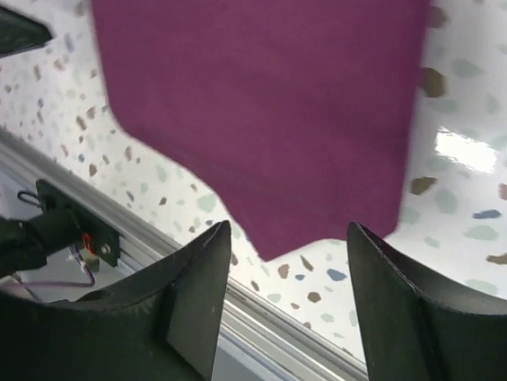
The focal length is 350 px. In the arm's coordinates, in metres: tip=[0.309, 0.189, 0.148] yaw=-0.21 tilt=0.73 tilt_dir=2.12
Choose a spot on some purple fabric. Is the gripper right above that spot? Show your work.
Purple fabric: at (269, 78)
Where the gripper would land: (372, 166)
Error right in the image ≈ -0.072 m
Error up in the image ≈ 0.054 m
Image right, in the arm's axes = (cos(yaw), sin(yaw)) = (cos(-0.21), sin(-0.21)) = (0.978, -0.208)
Image up, in the arm's axes = (-sin(yaw), cos(yaw)) = (0.208, 0.978)
Move = error right * image right + error up * image up = -0.072 * (0.978, -0.208) + 0.054 * (0.208, 0.978) = (-0.059, 0.068) m
Goal = tip + move = (0.309, 0.189) + (-0.059, 0.068) = (0.250, 0.257) m
Length of the move = sqrt((-0.059)^2 + 0.068^2) = 0.090 m
Lined up (within 0.02 m)? 0.090 >= 0.02, so no
